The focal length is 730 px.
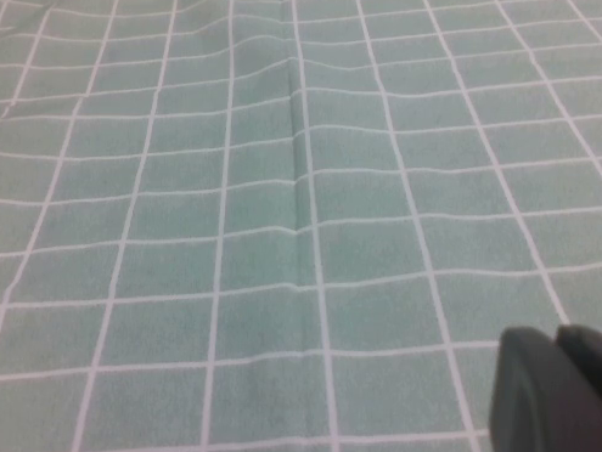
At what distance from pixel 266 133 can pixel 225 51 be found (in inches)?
4.21

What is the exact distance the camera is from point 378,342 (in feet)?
0.945

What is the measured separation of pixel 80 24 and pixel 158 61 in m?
0.093

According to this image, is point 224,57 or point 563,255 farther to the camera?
point 224,57

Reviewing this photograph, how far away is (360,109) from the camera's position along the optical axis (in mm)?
421

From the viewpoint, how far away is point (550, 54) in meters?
0.455

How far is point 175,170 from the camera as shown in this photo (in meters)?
0.395

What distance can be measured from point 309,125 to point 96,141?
12.4 cm

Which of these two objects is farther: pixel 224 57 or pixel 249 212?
pixel 224 57

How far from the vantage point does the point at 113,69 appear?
19.20 inches

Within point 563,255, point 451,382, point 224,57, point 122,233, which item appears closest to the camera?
point 451,382

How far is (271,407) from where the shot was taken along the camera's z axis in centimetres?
26.9

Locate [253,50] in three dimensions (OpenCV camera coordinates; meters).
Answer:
(-0.031, -0.116, 0.486)

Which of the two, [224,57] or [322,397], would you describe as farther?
[224,57]

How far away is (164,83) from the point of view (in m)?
0.468

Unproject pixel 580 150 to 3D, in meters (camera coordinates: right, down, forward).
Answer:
(0.138, -0.038, 0.375)

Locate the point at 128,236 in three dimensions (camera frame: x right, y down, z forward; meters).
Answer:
(-0.085, 0.005, 0.359)

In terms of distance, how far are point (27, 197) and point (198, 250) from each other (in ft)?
0.358

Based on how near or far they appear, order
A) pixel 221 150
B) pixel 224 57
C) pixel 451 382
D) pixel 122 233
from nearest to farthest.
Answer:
pixel 451 382, pixel 122 233, pixel 221 150, pixel 224 57

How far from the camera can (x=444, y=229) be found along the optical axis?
33.7 centimetres

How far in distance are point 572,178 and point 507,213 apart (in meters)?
0.041

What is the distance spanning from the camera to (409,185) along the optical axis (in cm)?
36.4

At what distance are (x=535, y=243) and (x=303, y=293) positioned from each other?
103mm
